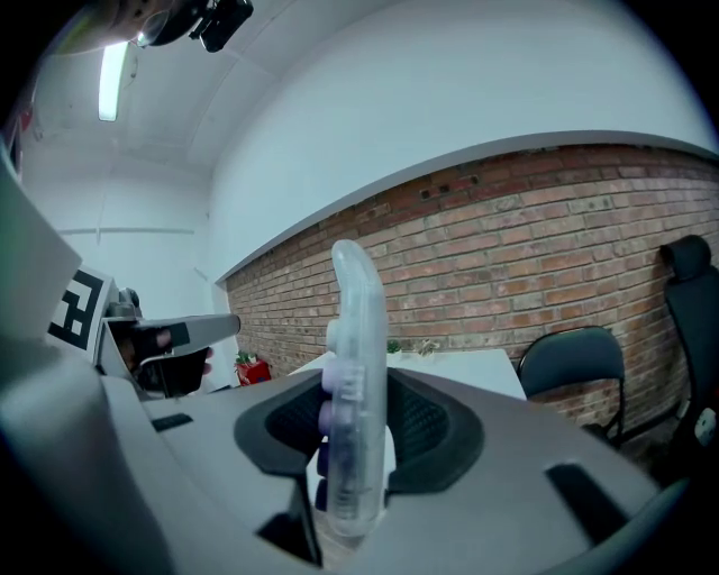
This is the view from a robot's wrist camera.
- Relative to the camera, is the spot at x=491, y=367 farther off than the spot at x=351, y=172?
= No.
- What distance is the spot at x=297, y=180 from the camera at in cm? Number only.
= 74.3
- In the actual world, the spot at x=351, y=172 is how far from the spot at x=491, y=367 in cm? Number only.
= 83.0
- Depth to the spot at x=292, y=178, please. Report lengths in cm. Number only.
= 75.9
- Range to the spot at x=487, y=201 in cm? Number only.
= 47.5
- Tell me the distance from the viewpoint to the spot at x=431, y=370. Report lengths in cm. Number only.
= 49.7
